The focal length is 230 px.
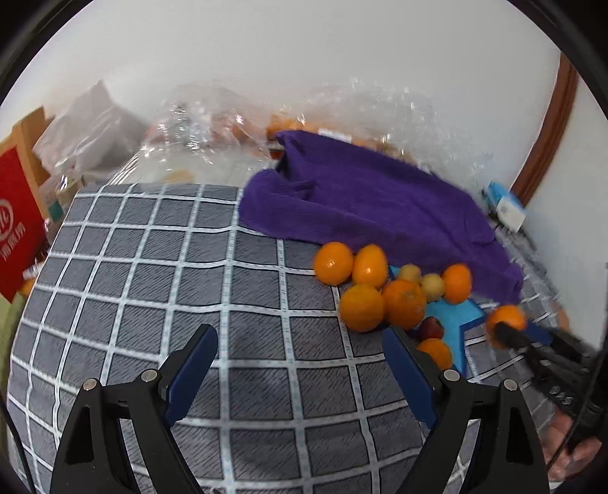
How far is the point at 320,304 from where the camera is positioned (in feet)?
0.582

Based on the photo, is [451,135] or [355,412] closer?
[355,412]

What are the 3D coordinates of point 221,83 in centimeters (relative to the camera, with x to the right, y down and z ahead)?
(-15.7, -35.6, 34.8)

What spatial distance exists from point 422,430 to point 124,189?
14.00 inches

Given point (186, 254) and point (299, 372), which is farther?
point (186, 254)

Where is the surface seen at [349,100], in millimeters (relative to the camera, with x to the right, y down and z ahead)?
(92, -296, 349)

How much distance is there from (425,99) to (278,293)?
51.1cm

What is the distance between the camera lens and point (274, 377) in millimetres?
134

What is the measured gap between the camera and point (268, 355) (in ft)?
0.470

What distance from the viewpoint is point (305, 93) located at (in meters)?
0.329

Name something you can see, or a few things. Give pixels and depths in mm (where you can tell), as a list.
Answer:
- small red fruit [431,329]: 162 mm
- grey checked cloth [171,265]: 171 mm
- white-blue box [505,206]
- blue mat [454,315]: 196 mm
- purple sweater [365,201]: 277 mm
- red bag [17,224]

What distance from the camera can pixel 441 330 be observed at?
16.1cm

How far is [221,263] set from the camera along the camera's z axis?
7.15 inches

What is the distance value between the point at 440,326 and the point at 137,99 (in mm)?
664

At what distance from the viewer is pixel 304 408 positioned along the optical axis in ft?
0.405

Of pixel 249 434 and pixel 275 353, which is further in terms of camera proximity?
pixel 275 353

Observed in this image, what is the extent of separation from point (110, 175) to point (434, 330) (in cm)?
56.1

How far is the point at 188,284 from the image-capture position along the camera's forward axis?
16.4 cm
